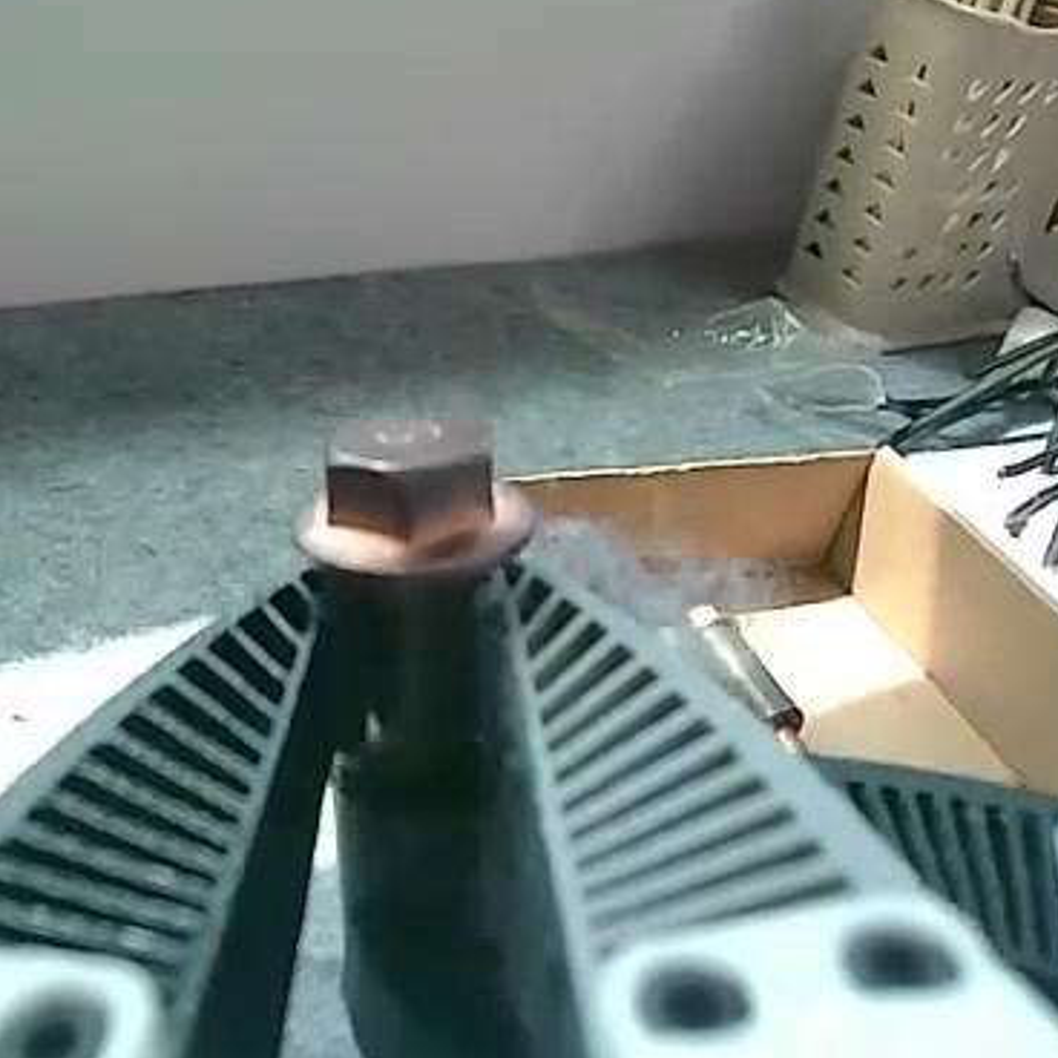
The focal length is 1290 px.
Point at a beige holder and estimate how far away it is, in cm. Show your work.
Location: (999, 116)
Edges: (919, 343), (1026, 27)
Apparent size = √((1026 - 919)² + (343 - 27)²) = 334 px
Physical size ≈ 15.5 cm
Distance = focal length · physical size / apparent size = 1290 · 15.5 / 334 = 59.9 cm
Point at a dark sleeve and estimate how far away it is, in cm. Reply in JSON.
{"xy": [426, 895], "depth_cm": 11.7}
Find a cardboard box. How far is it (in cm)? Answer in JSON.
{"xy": [999, 651], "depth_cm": 37.2}
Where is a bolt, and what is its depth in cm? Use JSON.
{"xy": [415, 490], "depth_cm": 10.9}
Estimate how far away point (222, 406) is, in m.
0.459
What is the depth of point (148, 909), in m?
0.086
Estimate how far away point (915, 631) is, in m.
0.401
